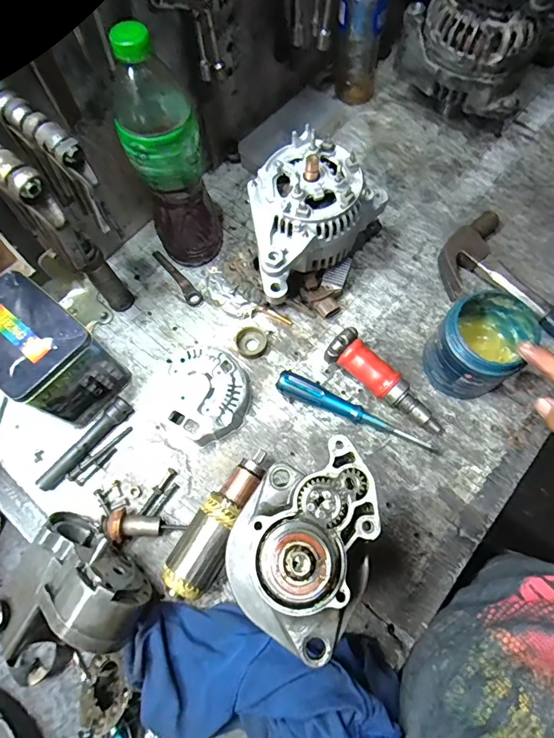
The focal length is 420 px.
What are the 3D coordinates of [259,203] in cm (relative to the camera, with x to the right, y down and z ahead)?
(-1.9, -18.0, 46.0)

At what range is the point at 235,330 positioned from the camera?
1.783 ft

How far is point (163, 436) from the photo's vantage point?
0.498 m

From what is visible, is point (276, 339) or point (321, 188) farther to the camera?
point (276, 339)

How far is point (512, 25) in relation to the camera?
51.0 cm

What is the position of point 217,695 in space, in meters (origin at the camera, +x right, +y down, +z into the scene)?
(-0.053, 0.294, 0.380)

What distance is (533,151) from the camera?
64.7cm

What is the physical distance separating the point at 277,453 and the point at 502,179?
520 millimetres

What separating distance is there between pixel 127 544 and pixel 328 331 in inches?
13.30

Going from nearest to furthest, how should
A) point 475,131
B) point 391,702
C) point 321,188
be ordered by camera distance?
1. point 391,702
2. point 321,188
3. point 475,131

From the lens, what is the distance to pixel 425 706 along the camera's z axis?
361 millimetres

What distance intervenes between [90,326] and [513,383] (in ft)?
1.754

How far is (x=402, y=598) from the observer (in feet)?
1.422

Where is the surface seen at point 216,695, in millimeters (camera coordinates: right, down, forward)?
(-54, 294, 380)

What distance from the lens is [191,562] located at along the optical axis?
402mm

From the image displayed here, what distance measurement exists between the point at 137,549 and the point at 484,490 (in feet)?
1.264

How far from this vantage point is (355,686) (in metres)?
0.353

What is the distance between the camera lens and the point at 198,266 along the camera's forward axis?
22.77 inches

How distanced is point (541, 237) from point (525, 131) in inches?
8.01

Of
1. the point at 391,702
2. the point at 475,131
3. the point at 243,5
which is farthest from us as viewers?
the point at 475,131

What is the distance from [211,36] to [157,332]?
1.080 ft

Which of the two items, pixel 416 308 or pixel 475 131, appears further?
pixel 475 131

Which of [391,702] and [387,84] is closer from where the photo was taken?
[391,702]
